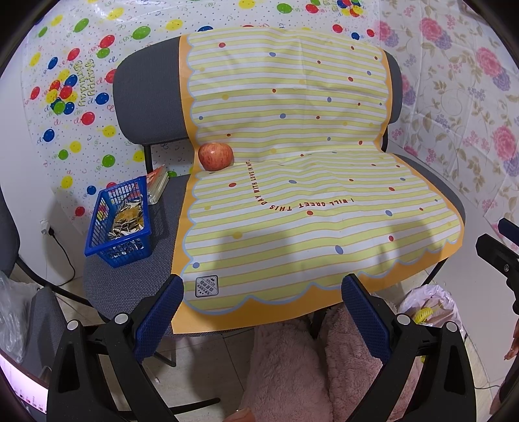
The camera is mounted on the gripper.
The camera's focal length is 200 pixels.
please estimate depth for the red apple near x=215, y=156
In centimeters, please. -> 42.2cm
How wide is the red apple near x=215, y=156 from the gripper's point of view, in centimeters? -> 8.1cm
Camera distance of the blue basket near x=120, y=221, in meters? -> 0.278m
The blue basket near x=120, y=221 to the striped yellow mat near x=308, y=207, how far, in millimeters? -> 314mm
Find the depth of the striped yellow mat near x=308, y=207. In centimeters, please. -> 30.5cm
